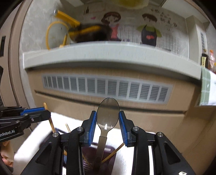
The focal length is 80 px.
the point at <150, 98> further than 10 cm from cam
A) Yes B) No
-> A) Yes
The metal spoon at <107, 114> or the point at <51, 59>: which one is nearer the camera?
A) the metal spoon at <107, 114> B) the point at <51, 59>
-> A) the metal spoon at <107, 114>
depth of the point at <91, 149>
A) 8.4 cm B) 16.3 cm C) 4.3 cm
-> B) 16.3 cm
Depth estimate for the point at <69, 53>, please.
A) 52.3 cm B) 35.1 cm C) 77.8 cm D) 23.6 cm
-> D) 23.6 cm
Kindly provide the distance between the metal spoon at <107, 114> and the point at <103, 126>.
-> 2.0 cm
Depth ordering question: the point at <103, 126> in front of the point at <37, 85> relative to the camera?
A) No B) Yes
-> B) Yes
I'd like the distance from the camera to the point at <44, 104>.
A) 12.5 cm B) 7.1 cm
-> A) 12.5 cm
